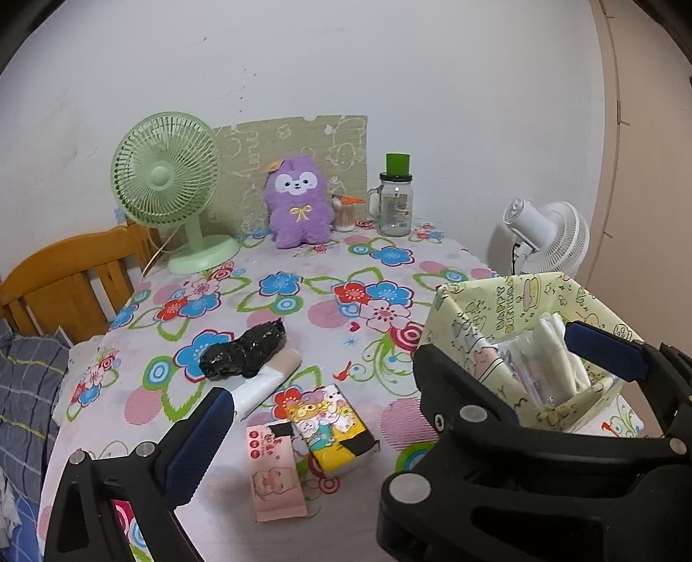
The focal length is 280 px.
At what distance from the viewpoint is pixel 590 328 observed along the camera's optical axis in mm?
110

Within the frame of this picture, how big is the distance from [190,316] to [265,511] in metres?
0.310

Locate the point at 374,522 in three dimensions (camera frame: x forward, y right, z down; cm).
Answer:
(14.8, 2.1, 17.4)

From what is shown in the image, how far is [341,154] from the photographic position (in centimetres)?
65.2

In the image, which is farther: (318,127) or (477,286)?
(318,127)

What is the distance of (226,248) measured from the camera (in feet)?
1.858

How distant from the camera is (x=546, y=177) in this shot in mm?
780

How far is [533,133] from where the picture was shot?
2.283 ft

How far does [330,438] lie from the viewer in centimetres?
19.2

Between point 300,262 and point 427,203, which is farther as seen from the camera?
point 427,203

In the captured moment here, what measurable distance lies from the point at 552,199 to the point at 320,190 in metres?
0.873

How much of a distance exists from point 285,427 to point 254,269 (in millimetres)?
343

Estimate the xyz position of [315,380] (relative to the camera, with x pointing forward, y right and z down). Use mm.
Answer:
(276, -32, 102)

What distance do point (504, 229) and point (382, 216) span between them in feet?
1.703

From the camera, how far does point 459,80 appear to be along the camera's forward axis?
23.34 inches

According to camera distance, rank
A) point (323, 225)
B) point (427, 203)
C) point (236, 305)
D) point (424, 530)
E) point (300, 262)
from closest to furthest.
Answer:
1. point (424, 530)
2. point (236, 305)
3. point (300, 262)
4. point (323, 225)
5. point (427, 203)

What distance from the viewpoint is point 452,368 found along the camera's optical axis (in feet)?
0.265

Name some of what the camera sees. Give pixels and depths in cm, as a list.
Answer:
- pale green desk fan (172, 187): 39.2 cm
- green lid (398, 165): 55.8 cm
- flat pink packet (275, 475): 17.6 cm
- yellow cartoon-printed tissue pack (334, 429): 20.1 cm
